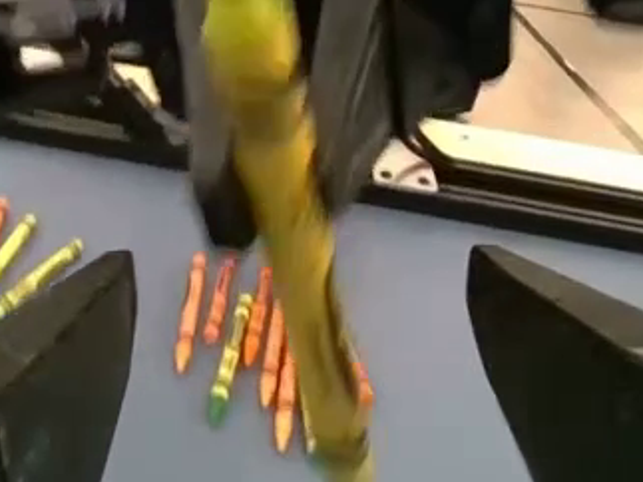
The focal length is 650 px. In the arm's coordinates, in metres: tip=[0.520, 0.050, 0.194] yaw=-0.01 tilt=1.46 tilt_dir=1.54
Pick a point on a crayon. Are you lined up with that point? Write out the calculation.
Crayon: pixel (281, 228)
Going straight down, the gripper lands at: (299, 283)
Offset right in the picture ≈ -0.009 m
Offset up in the picture ≈ -0.021 m (as if seen from straight overhead; perspective puts the point's pixel above the landing spot)
Picture right, in the arm's axes = (cos(yaw), sin(yaw)) = (cos(-0.01), sin(-0.01)) = (1.000, -0.010)
Picture up, in the arm's axes = (-sin(yaw), cos(yaw)) = (0.010, 1.000)
Move = offset right × picture right + offset up × picture up = -0.009 × (1.000, -0.010) + (-0.021) × (0.010, 1.000) = (-0.009, -0.021) m
New position = tip + move = (0.520, 0.050) + (-0.009, -0.021) = (0.511, 0.029) m
Distance to move = √((-0.009)² + (-0.021)²) = 0.023 m
Lined up (within 0.02 m)? 0.023 ≥ 0.02, so no
